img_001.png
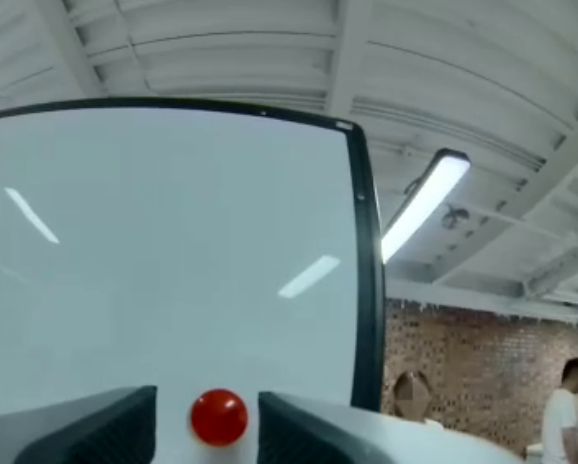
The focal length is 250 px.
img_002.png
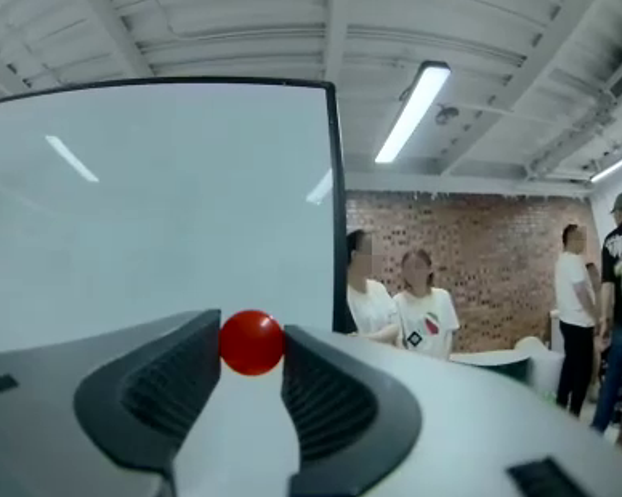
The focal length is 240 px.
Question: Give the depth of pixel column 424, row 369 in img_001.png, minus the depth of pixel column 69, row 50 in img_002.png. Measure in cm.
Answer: 143.5 cm.

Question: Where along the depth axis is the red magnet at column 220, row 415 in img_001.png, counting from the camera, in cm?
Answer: 10.4 cm.

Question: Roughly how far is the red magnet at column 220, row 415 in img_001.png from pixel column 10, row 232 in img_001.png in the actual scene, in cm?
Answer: 23.0 cm.

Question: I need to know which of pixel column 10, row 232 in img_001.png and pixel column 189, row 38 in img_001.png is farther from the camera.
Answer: Pixel column 189, row 38 in img_001.png.

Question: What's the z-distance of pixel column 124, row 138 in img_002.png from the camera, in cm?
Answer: 33.2 cm.

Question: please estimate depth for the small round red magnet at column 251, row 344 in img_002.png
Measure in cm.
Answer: 10.7 cm.

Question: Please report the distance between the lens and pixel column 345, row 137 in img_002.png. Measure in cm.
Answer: 253.2 cm.

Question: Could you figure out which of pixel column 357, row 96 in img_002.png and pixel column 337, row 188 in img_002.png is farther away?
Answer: Pixel column 357, row 96 in img_002.png.

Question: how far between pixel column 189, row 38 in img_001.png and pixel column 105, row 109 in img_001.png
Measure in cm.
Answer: 130.7 cm.

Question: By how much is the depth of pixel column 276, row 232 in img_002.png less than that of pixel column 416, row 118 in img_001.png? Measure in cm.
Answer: 115.9 cm.

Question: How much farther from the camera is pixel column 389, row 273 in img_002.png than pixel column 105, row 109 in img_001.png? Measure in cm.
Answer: 251.6 cm.

